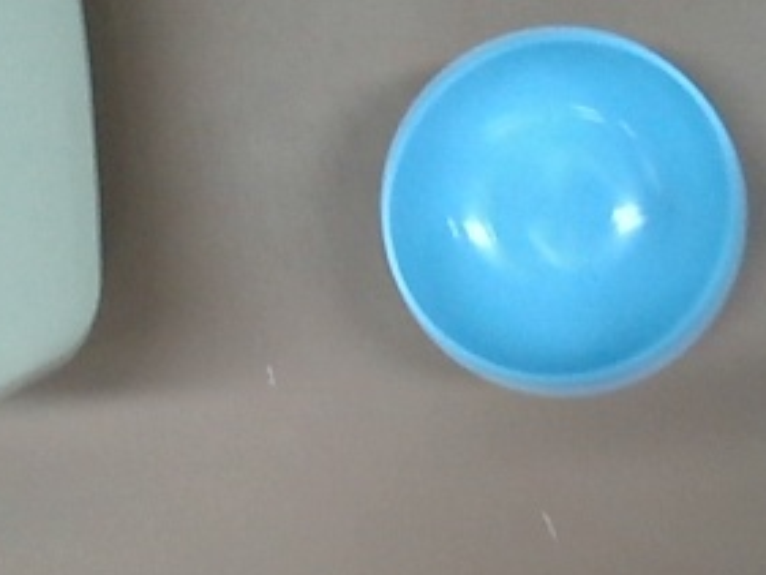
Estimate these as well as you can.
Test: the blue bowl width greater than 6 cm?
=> Yes
